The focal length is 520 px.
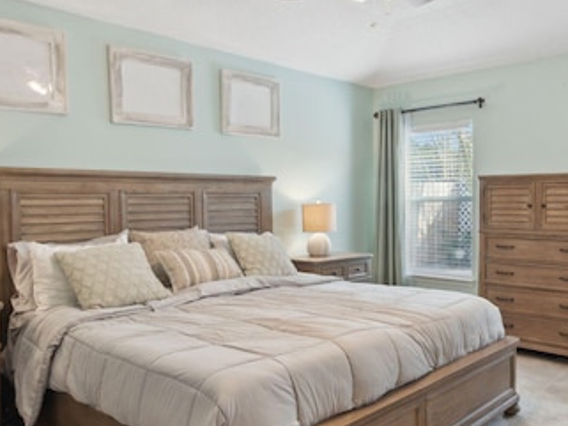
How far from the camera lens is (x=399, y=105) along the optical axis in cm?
551

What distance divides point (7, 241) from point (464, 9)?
12.3ft

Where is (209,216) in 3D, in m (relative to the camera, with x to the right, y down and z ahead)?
(-0.58, 0.02, 4.42)

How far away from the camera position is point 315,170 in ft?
17.4

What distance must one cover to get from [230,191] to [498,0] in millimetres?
2709

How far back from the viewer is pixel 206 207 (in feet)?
14.4

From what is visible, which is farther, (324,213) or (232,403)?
(324,213)

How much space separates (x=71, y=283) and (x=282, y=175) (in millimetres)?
2359

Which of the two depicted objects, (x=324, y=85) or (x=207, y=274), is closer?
(x=207, y=274)

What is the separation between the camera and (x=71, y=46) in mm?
3804

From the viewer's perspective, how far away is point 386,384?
2.28 metres

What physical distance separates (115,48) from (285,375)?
297 centimetres

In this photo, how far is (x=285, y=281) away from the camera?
375cm

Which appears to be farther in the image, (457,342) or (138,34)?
(138,34)

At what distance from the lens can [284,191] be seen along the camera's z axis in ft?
16.6

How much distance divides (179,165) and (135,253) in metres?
1.22

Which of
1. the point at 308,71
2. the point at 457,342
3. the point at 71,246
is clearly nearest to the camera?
the point at 457,342

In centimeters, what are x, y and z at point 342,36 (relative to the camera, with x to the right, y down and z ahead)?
(55, -163, 465)

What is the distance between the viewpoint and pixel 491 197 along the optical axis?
14.2ft

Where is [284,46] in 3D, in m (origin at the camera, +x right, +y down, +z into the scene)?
(0.02, -1.51, 4.66)

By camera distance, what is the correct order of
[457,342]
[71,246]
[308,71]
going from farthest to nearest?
[308,71] > [71,246] > [457,342]

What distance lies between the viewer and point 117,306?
3.05 meters

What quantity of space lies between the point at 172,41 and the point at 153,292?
2.15m
